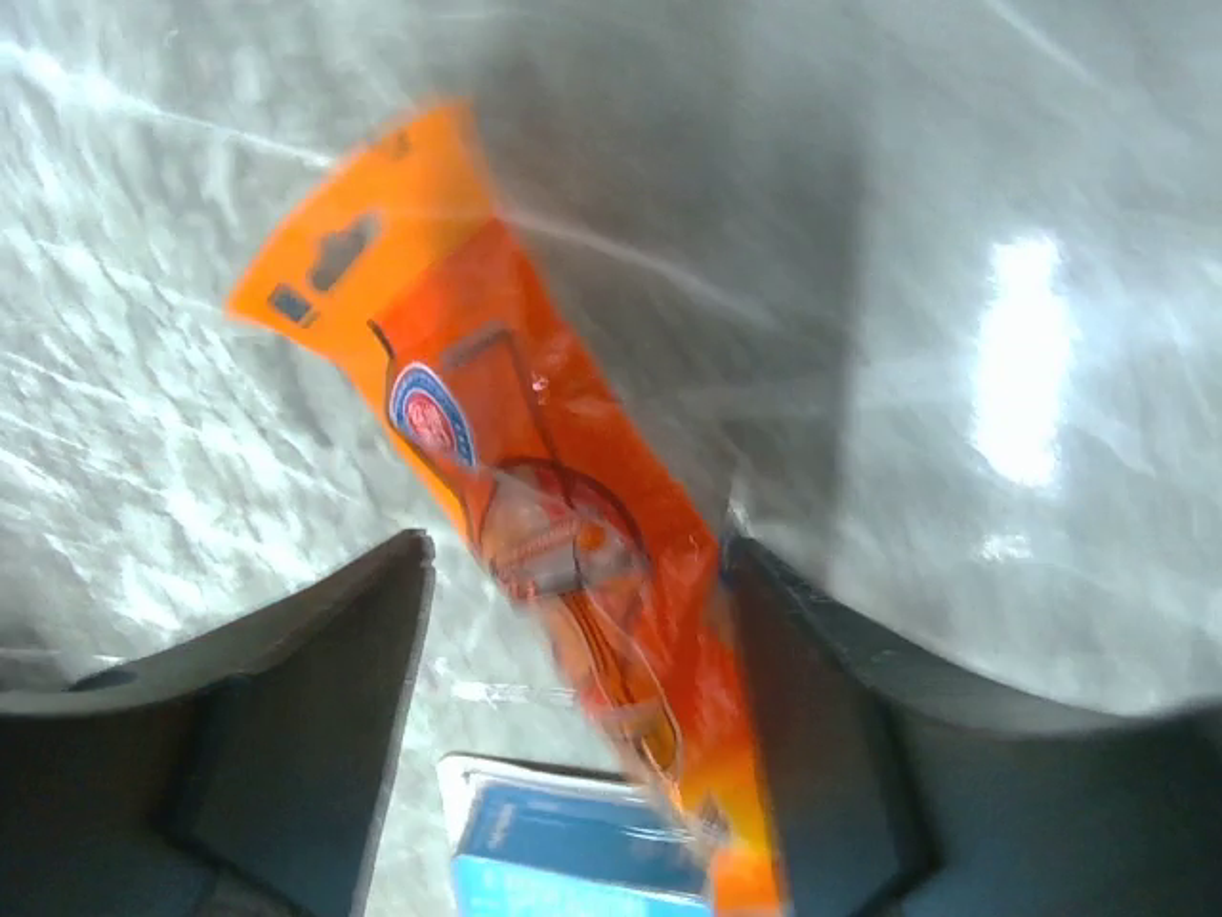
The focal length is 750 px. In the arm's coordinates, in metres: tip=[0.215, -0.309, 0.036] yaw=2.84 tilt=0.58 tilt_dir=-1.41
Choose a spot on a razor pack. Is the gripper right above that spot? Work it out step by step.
Razor pack: pixel (554, 449)
Where the gripper would land: (578, 552)
Error right in the picture ≈ -0.002 m
Error up in the picture ≈ 0.024 m
Picture right, in the arm's axes = (cos(yaw), sin(yaw)) = (cos(2.84), sin(2.84)) = (-0.955, 0.297)
Picture up, in the arm's axes = (-sin(yaw), cos(yaw)) = (-0.297, -0.955)
Move = error right * picture right + error up * picture up = -0.002 * (-0.955, 0.297) + 0.024 * (-0.297, -0.955) = (-0.005, -0.024) m
Goal = tip + move = (0.215, -0.309) + (-0.005, -0.024) = (0.210, -0.333) m
Length of the move = sqrt((-0.005)^2 + (-0.024)^2) = 0.025 m
Lined up (within 0.02 m)? 0.025 >= 0.02, so no
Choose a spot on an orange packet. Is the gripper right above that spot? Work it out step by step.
Orange packet: pixel (554, 516)
Where the gripper would land: (578, 552)
Error right in the picture ≈ -0.002 m
Error up in the picture ≈ 0.012 m
Picture right, in the arm's axes = (cos(yaw), sin(yaw)) = (cos(2.84), sin(2.84)) = (-0.955, 0.297)
Picture up, in the arm's axes = (-sin(yaw), cos(yaw)) = (-0.297, -0.955)
Move = error right * picture right + error up * picture up = -0.002 * (-0.955, 0.297) + 0.012 * (-0.297, -0.955) = (-0.002, -0.012) m
Goal = tip + move = (0.215, -0.309) + (-0.002, -0.012) = (0.213, -0.321) m
Length of the move = sqrt((-0.002)^2 + (-0.012)^2) = 0.012 m
Lined up (within 0.02 m)? 0.012 < 0.02, so yes
